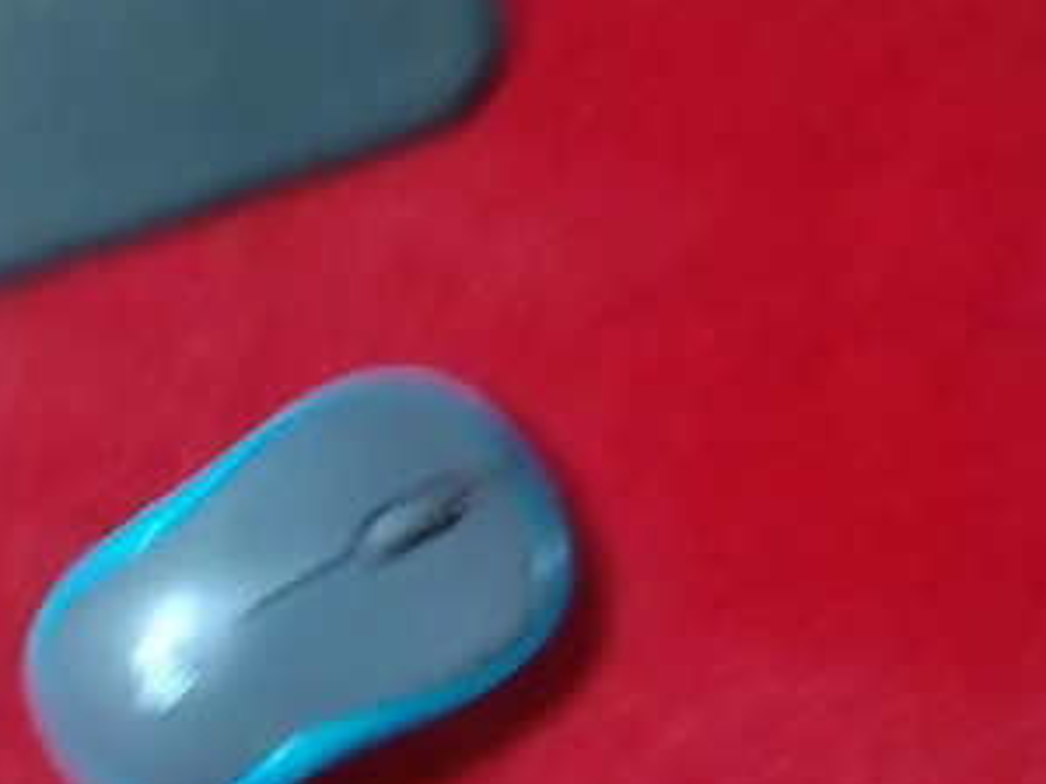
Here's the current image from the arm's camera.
how wide the mouse is (m)?
0.055 metres.
